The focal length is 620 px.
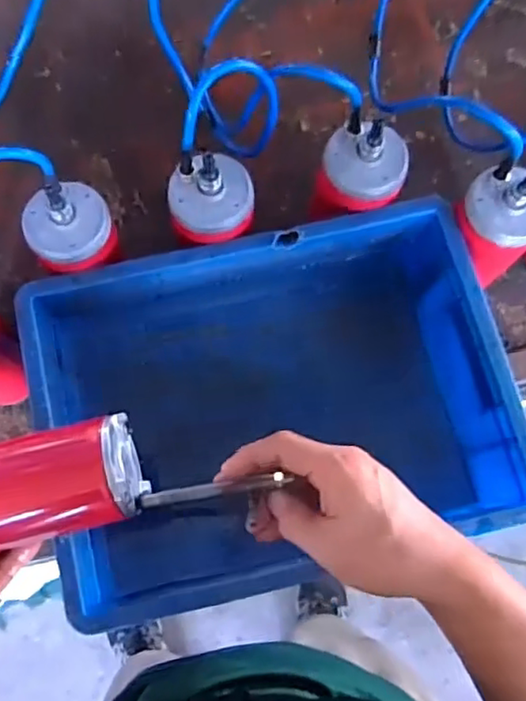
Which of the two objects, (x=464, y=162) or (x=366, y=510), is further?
(x=464, y=162)

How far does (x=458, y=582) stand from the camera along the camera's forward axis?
36.2 cm

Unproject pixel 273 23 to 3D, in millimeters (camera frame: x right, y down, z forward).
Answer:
(12, -412, 797)

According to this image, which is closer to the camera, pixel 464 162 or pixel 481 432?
pixel 481 432

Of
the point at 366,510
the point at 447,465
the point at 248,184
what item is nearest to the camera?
the point at 366,510

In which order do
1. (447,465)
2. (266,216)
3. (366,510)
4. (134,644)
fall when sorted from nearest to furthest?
1. (366,510)
2. (447,465)
3. (266,216)
4. (134,644)

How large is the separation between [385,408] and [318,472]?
253 millimetres

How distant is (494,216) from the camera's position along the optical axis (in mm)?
550

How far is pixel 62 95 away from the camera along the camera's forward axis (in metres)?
0.759

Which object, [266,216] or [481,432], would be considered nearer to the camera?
[481,432]

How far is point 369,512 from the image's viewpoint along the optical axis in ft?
1.239

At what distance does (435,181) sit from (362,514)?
49.3cm

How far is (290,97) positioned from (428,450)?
448 mm

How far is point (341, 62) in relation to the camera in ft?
2.603

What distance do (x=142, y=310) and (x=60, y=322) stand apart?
0.267 feet

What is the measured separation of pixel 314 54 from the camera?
79.6cm

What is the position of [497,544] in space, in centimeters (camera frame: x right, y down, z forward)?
(51.6, 42.9, 138.3)

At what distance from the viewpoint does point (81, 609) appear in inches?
18.46

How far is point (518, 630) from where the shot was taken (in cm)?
35.5

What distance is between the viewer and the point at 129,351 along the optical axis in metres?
0.618

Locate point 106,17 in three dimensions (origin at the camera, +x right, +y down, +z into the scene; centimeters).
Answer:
(-19.6, -41.6, 78.0)

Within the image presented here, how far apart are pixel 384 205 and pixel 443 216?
0.172 feet

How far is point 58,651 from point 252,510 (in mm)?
1078
